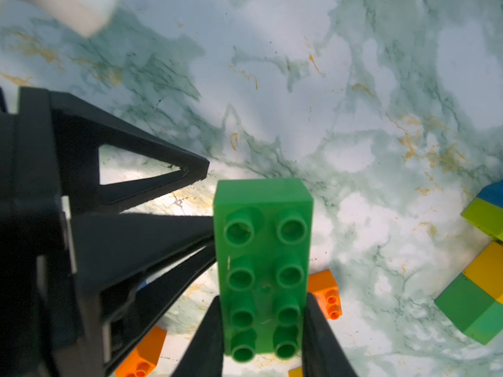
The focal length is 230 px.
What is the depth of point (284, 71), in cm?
14.9
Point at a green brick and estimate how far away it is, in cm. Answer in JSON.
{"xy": [261, 248], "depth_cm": 7.3}
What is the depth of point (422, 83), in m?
0.158
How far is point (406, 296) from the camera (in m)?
0.220
